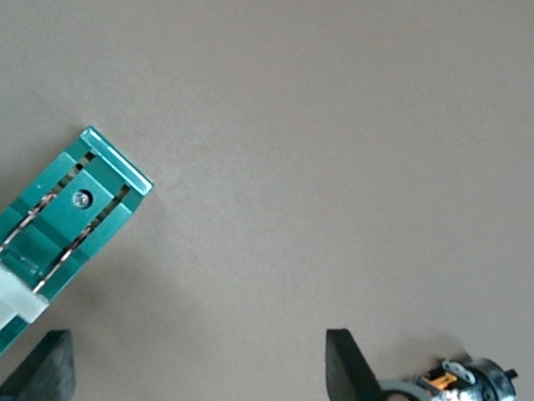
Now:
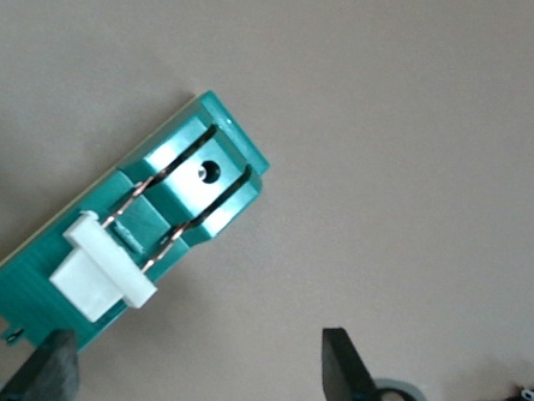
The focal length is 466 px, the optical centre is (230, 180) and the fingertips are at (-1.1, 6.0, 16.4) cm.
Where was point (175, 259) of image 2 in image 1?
[68, 276]
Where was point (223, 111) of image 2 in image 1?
[104, 141]
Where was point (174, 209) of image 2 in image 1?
[56, 234]
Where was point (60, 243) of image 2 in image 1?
out of view
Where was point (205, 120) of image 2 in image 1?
[78, 154]
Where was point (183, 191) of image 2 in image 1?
[61, 218]
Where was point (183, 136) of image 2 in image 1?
[56, 171]
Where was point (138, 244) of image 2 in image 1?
[35, 265]
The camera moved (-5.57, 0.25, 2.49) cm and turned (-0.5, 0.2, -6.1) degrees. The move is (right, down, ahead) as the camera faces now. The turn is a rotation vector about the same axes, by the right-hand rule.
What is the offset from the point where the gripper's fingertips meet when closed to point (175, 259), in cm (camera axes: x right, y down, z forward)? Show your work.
Match in image 1: (68, 276)
Lens distortion: small
Without the rotation = (68, 276) rotated by (0.5, -0.2, 6.1) degrees = (57, 254)
Disparity in x = 57 - 175 = -118 px
Pixels from centre = 57 - 230 = -173 px
Depth = (focal length · move right - pixels from centre · move ahead) / disparity = (466 · (-5.57) - (-173) · 2.49) / (-118) = (-2595.62 - (-430.77)) / (-118) = -2164.85 / (-118) = 18.3 cm
Right of the camera = (x - centre x) · depth / focal length = (175 - 230) · 18.3 / 466 = -2.2 cm
Down from the camera = (y - centre y) · depth / focal length = (259 - 180) · 18.3 / 466 = 3.1 cm
From the fingertips = (right, down, depth) - fingertips = (-2.2, 3.1, 18.3) - (-1.1, 6.0, 16.4) = (-1.1, -2.9, 1.9) cm
Is that point where the fingertips would close? no
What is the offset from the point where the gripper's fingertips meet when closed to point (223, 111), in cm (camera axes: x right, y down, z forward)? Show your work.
Match in image 1: (104, 141)
Lens distortion: small
Without the rotation = (104, 141) rotated by (0.5, -0.2, 6.1) degrees = (107, 124)
Disparity in x = 107 - 223 = -116 px
Pixels from centre = 107 - 230 = -123 px
Depth = (focal length · move right - pixels from centre · move ahead) / disparity = (466 · (-5.57) - (-123) · 2.49) / (-116) = (-2595.62 - (-306.27)) / (-116) = -2289.35 / (-116) = 19.7 cm
Right of the camera = (x - centre x) · depth / focal length = (223 - 230) · 19.7 / 466 = -0.3 cm
Down from the camera = (y - centre y) · depth / focal length = (111 - 180) · 19.7 / 466 = -2.9 cm
From the fingertips = (right, down, depth) - fingertips = (-0.3, -2.9, 19.7) - (-1.1, 6.0, 16.4) = (0.8, -8.9, 3.3) cm
Is that point where the fingertips would close? no
